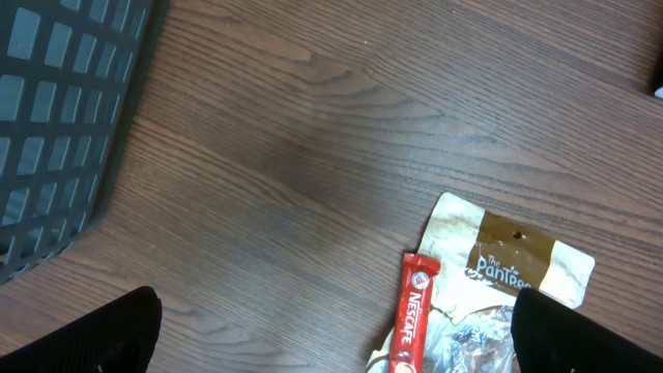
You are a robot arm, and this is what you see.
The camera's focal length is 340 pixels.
1. What lateral offset do the fingertips have to make up to be aligned with the red stick packet seen at (420, 265)? Give it in mm. Reply in plain English.
Roughly 80 mm to the right for the red stick packet seen at (420, 265).
2. how far in front of the tool tip is the red stick packet seen at (420, 265), along the approach
Give it in mm. Answer in a sentence.
It's 174 mm.
